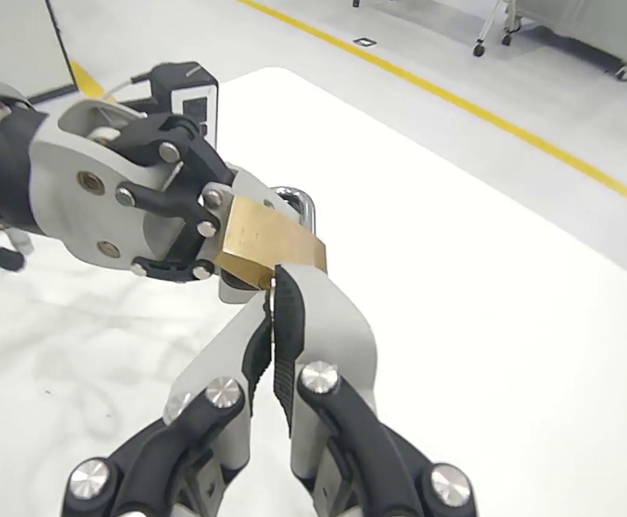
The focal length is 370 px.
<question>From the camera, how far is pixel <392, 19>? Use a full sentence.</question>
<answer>In this image, the depth of pixel <392, 19> is roughly 279.0 centimeters.</answer>
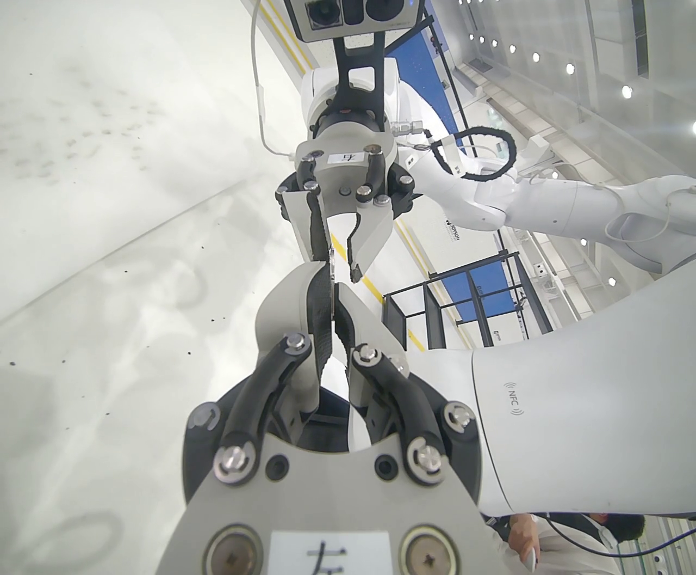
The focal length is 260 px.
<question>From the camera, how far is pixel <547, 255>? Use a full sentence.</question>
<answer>In this image, the depth of pixel <547, 255> is roughly 467.6 centimeters.</answer>
